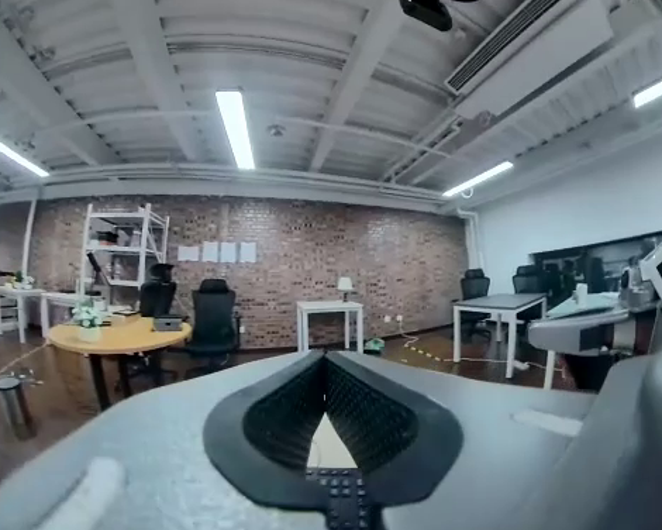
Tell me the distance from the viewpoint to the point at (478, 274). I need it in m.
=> The point at (478, 274) sits about 3.18m away.
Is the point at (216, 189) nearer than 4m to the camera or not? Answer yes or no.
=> yes
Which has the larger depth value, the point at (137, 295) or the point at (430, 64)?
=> The more distant is the point at (137, 295).
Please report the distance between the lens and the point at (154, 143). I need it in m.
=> Roughly 2.09m from the viewpoint.
